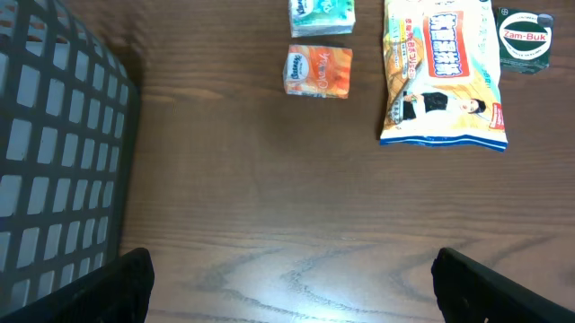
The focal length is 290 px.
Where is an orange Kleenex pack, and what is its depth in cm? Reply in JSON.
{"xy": [318, 64], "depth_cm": 32.5}
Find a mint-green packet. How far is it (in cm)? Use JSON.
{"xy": [320, 17], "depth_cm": 32.9}
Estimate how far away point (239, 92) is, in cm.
35.4
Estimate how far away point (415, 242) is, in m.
0.325
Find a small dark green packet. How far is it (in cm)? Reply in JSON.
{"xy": [524, 27], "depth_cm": 32.2}
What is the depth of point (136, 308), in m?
0.088
